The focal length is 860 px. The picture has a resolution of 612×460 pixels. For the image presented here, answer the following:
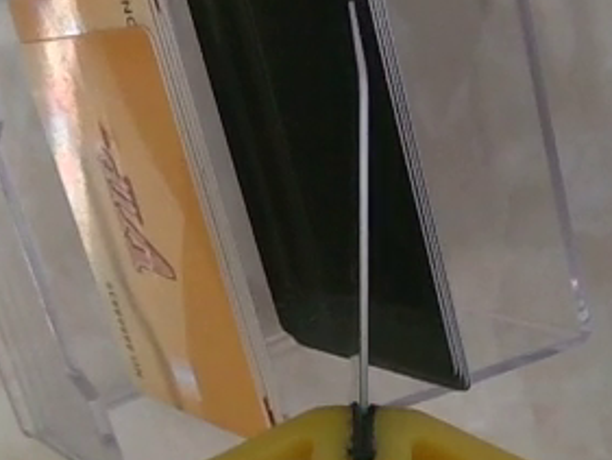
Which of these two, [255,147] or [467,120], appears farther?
[467,120]

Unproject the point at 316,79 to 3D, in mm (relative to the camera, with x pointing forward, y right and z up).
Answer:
(158, 2, 28)

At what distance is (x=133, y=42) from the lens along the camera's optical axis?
0.15m

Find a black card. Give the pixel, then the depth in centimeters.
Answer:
(319, 166), 16.7 centimeters

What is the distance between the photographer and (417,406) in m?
0.25

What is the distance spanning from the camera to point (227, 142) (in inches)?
7.58

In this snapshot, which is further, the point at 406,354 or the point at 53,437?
the point at 53,437

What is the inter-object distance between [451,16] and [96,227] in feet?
0.35

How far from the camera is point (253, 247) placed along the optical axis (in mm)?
202

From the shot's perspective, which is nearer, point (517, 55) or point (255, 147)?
point (255, 147)

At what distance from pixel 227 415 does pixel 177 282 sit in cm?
2.9

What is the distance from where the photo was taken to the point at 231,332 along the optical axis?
0.17 metres

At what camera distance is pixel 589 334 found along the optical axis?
0.26 metres

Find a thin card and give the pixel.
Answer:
(345, 232)

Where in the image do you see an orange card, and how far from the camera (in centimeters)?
(131, 232), 18.0 centimeters

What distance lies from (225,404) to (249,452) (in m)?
0.10

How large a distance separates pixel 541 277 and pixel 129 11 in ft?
0.51

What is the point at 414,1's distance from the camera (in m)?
0.22

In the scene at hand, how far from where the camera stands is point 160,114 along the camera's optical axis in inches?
6.05

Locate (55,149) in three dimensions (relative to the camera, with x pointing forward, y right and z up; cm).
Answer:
(19.2, -5.5, 1.8)
